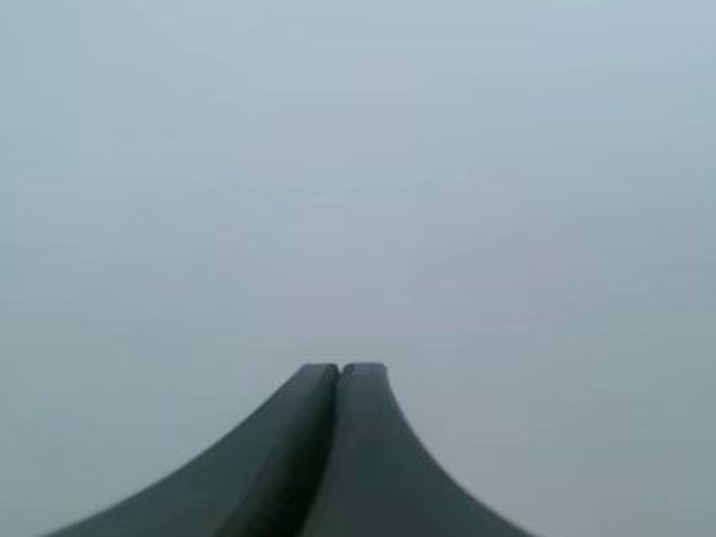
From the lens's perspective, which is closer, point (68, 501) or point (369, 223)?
point (369, 223)

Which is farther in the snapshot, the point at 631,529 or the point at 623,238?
the point at 631,529

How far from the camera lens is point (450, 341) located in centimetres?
34.9

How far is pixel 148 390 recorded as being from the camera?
0.370 m

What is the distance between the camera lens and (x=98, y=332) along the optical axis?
36.4 cm

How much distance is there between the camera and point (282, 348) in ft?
1.174

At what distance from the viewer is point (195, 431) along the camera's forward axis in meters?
0.374

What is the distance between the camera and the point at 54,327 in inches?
14.40

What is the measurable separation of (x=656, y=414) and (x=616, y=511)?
0.204 feet

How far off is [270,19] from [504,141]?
124mm

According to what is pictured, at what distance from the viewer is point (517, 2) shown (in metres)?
0.304

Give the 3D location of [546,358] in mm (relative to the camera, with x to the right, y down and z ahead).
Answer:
(99, 47, 347)

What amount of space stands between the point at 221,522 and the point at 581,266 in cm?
29.4

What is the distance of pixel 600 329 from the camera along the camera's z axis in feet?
1.118

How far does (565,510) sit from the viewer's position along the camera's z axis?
14.56 inches

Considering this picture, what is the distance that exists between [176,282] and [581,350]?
211 millimetres

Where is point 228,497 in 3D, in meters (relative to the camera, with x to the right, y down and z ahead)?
(-0.014, 0.025, 0.075)

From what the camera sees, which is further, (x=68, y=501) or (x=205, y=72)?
(x=68, y=501)

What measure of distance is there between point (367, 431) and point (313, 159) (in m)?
0.246

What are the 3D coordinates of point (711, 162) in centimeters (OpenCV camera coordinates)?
(17.3, -5.2, 31.4)

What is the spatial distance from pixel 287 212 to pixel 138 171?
0.075 meters
